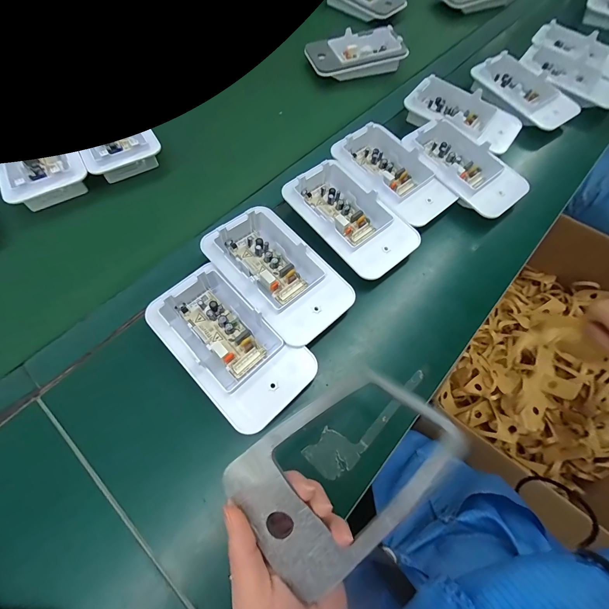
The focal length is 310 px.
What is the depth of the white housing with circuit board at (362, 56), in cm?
57.7
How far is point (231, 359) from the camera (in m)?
0.30
